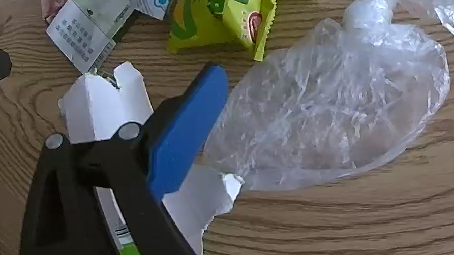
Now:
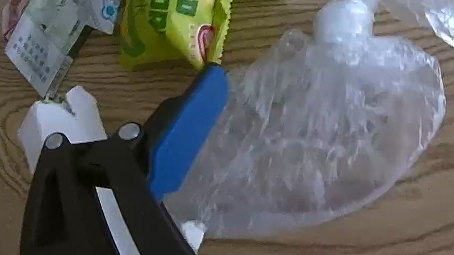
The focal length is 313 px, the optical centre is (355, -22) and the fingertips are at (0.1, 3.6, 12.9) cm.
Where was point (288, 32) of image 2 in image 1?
[323, 20]
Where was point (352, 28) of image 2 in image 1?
[375, 18]
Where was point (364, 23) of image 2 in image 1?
[385, 15]
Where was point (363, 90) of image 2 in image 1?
[383, 67]
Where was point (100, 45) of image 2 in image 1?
[144, 32]
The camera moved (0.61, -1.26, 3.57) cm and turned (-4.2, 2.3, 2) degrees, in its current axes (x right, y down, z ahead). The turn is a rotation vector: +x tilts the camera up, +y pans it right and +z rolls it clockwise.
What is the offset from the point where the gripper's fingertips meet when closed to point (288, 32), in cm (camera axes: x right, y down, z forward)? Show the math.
Same point in image 1: (323, 20)
Lens distortion: small
Without the rotation = (323, 20) rotated by (4.2, -2.3, -2) degrees = (312, -2)
Shift in y = -2 - 32 = -34 px
Pixels from centre = -2 - (-22) = 20 px
Depth = (focal length × move down - pixels from centre × move ahead) / shift = (313 × (-1.26) - 20 × 3.57) / (-34) = (-394.38 - 71.4) / (-34) = -465.78 / (-34) = 13.7 cm
Right of the camera = (x - centre x) × depth / focal length = (288 - 355) × 13.7 / 313 = -2.9 cm
Down from the camera = (y - centre y) × depth / focal length = (32 - (-22)) × 13.7 / 313 = 2.4 cm
Offset = (right, down, depth) - fingertips = (-2.9, 2.4, 13.7) - (0.1, 3.6, 12.9) = (-3.0, -1.2, 0.8) cm
Would closing now pinch that exact spot? maybe
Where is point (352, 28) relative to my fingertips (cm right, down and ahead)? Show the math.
Same point in image 1: (375, 18)
Lens distortion: small
Without the rotation = (375, 18) rotated by (4.2, -2.3, -2) degrees = (363, -6)
Shift in y = -6 - 28 = -34 px
Pixels from centre = -6 - (-22) = 16 px
Depth = (focal length × move down - pixels from centre × move ahead) / shift = (313 × (-1.26) - 16 × 3.57) / (-34) = (-394.38 - 57.12) / (-34) = -451.5 / (-34) = 13.3 cm
Right of the camera = (x - centre x) × depth / focal length = (352 - 355) × 13.3 / 313 = -0.1 cm
Down from the camera = (y - centre y) × depth / focal length = (28 - (-22)) × 13.3 / 313 = 2.1 cm
Offset = (right, down, depth) - fingertips = (-0.1, 2.1, 13.3) - (0.1, 3.6, 12.9) = (-0.2, -1.5, 0.4) cm
Would closing now pinch that exact spot? maybe
